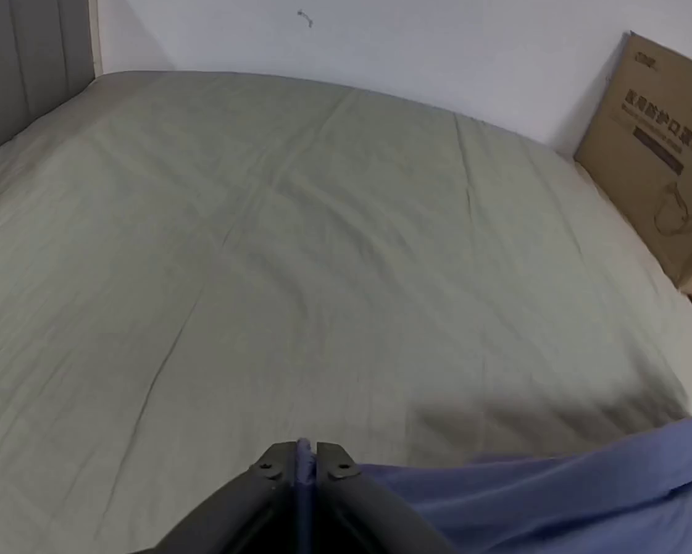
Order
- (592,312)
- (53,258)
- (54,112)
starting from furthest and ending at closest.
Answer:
(54,112)
(592,312)
(53,258)

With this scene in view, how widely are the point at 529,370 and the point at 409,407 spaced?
144mm

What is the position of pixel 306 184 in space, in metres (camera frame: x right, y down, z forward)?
(-0.050, -0.121, 0.446)

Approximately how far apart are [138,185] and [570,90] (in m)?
1.18

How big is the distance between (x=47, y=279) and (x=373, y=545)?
0.36 m

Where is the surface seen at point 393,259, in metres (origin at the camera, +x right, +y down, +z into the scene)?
(0.052, -0.020, 0.377)

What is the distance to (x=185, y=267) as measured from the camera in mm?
306

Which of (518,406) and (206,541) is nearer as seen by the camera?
(206,541)

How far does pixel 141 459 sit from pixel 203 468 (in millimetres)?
43

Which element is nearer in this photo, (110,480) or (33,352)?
(110,480)

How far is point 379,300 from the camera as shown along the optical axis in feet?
1.09

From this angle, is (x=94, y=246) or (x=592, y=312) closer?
(x=94, y=246)

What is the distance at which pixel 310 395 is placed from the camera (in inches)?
9.78

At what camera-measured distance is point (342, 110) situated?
2.256ft

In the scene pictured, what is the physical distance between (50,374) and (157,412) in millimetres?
99

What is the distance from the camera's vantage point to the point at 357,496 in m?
0.07

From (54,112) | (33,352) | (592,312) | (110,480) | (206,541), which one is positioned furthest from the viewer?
(54,112)

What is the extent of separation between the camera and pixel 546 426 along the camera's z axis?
271 millimetres

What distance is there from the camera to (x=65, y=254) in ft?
0.92

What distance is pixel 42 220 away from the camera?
0.30 metres

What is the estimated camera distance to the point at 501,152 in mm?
747

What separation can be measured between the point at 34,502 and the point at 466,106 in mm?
1171

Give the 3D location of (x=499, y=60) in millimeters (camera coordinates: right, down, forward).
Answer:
(447, -611, 819)
